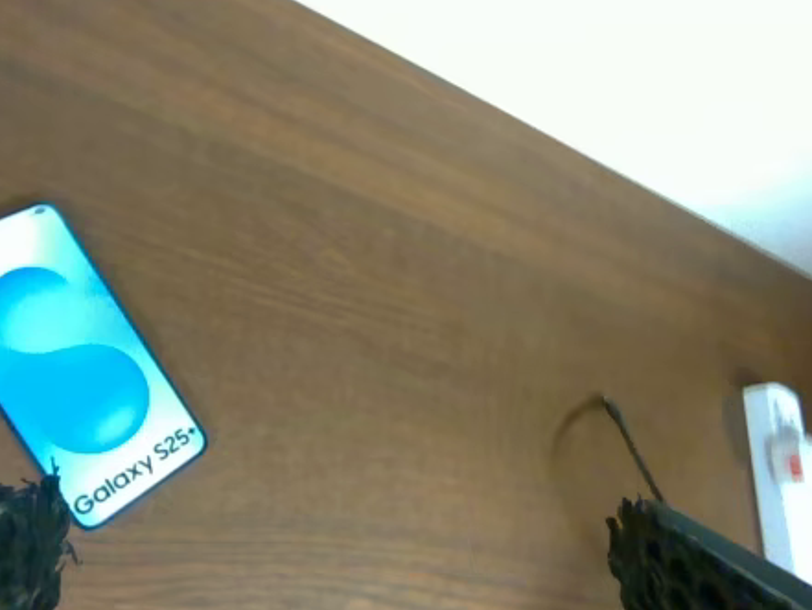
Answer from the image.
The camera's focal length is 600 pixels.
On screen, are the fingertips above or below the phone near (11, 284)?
Below.
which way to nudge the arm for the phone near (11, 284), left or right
Left.
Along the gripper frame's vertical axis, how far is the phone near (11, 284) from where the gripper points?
4.5 cm down.
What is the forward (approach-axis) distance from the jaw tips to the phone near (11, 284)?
20.4 cm.
